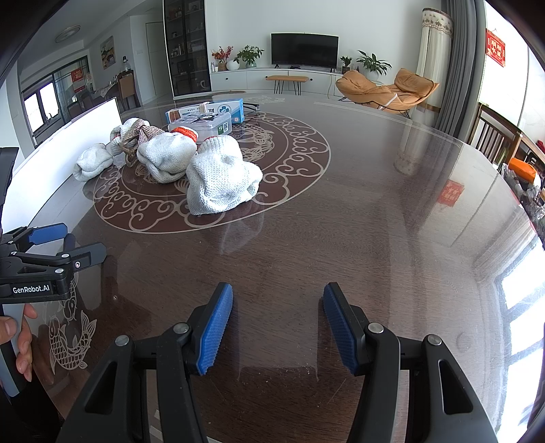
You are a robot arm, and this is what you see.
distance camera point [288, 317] 12.1 centimeters
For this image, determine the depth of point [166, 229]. 16.6 centimeters
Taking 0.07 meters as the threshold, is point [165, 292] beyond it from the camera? yes
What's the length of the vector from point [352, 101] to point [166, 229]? 182.3 centimeters
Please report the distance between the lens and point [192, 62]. 226.4 centimeters
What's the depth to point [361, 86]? 147.5 centimeters
